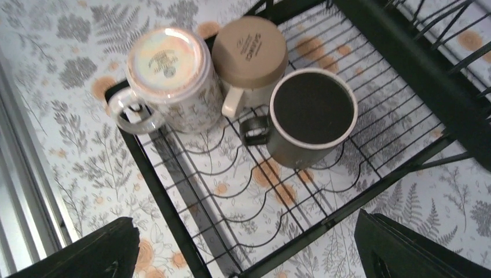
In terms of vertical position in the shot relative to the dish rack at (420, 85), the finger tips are further down.
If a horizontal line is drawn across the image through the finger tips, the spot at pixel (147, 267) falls below it.
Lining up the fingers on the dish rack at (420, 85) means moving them 0.085 m to the right and 0.043 m up.
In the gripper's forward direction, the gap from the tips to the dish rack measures 0.056 m.
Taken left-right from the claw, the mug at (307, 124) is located 0.050 m to the right.
